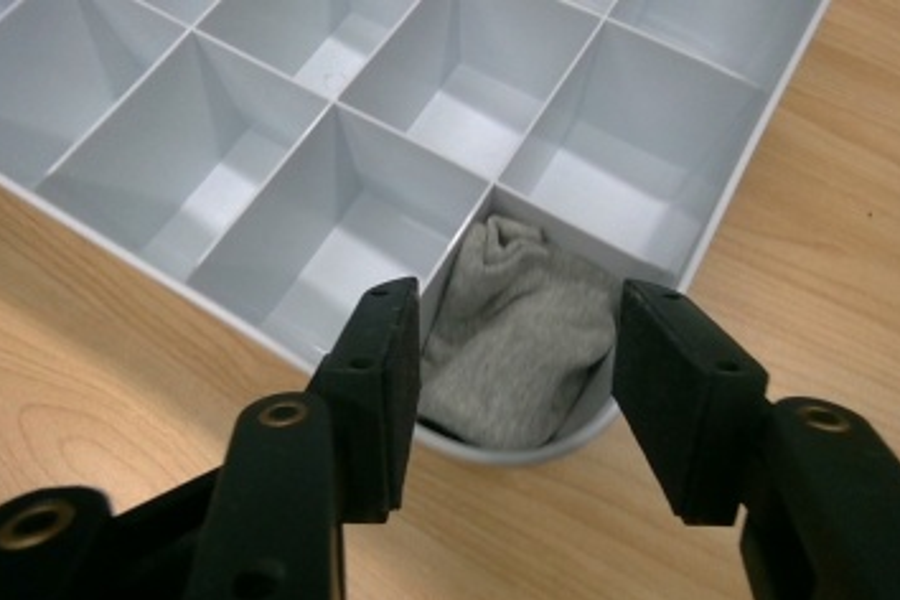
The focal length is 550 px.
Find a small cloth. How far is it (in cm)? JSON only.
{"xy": [522, 334], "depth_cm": 17.5}
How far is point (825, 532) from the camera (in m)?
0.05
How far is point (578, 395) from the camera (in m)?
0.18
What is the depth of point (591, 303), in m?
0.18
